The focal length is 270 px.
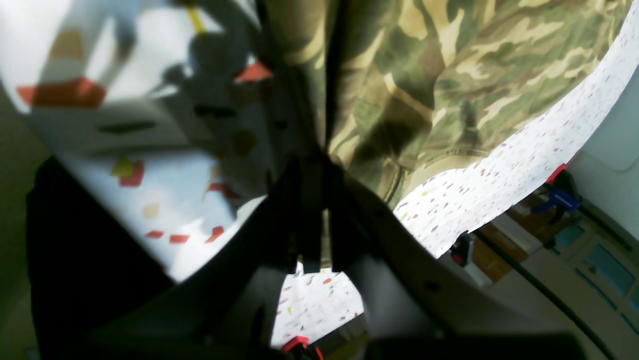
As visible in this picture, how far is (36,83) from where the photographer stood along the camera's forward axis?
2.97 inches

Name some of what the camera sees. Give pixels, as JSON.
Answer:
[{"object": "cloth", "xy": [449, 80]}]

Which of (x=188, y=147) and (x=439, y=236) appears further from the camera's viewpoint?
(x=439, y=236)

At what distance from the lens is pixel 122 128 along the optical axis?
3.80 inches

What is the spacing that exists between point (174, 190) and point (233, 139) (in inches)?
1.55

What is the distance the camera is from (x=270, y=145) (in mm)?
119

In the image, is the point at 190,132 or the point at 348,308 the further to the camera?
the point at 348,308

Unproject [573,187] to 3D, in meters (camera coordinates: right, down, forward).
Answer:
(0.607, 0.016, 0.651)

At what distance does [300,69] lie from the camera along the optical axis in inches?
3.82

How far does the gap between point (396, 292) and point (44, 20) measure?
0.11 meters

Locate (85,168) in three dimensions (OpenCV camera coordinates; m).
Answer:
(-0.084, -0.004, 0.097)

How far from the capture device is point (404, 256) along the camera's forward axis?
2.61 inches

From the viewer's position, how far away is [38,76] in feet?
0.24

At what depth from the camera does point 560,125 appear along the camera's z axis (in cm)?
41.2

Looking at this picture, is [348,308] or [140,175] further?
[348,308]

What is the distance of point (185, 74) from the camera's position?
89 millimetres

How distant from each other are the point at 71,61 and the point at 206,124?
42 millimetres
